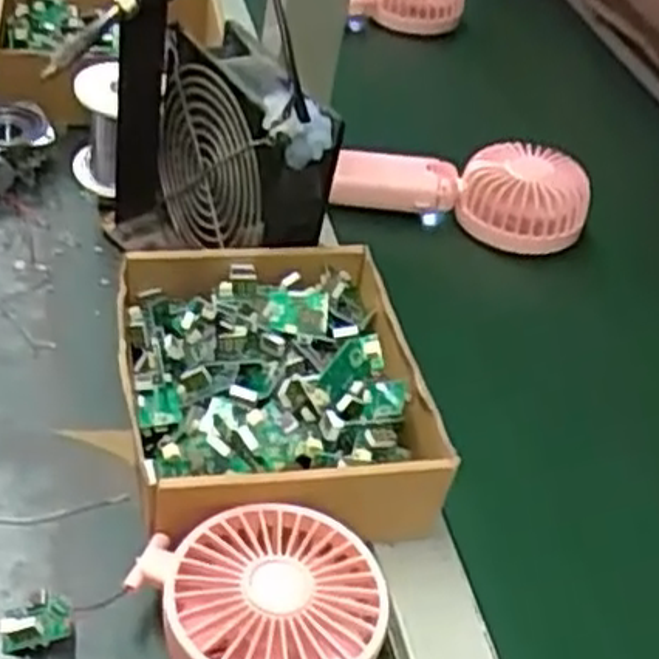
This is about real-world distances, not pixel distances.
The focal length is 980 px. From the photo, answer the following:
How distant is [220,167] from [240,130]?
27 mm

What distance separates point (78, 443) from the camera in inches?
18.75

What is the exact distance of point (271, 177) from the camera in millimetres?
538

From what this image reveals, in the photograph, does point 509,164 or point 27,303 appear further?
point 509,164

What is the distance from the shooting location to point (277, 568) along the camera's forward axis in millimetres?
386

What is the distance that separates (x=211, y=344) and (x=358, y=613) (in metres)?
0.155

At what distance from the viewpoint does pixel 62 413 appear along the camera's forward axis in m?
0.488

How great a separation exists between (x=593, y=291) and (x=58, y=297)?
386mm

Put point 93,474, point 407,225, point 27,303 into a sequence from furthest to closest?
point 407,225 > point 27,303 > point 93,474

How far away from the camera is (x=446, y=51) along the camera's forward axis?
97.9 centimetres

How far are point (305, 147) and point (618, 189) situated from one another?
0.457 meters

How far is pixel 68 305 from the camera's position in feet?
1.810

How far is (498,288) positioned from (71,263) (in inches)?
11.71

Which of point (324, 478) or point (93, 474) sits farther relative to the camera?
point (93, 474)

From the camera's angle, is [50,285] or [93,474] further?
[50,285]

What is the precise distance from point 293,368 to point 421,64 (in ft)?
1.913

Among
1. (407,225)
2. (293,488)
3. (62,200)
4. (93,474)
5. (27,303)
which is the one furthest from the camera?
(407,225)

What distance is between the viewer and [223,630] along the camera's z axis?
0.371 meters

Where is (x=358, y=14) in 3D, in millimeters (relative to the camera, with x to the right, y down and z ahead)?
(25, -281, 912)

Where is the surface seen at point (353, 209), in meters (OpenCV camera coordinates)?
(0.016, -0.081, 0.682)

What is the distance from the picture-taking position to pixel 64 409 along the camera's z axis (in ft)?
1.609

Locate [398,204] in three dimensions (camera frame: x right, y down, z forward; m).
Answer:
(0.046, -0.084, 0.683)

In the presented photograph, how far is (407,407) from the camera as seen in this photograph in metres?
0.470
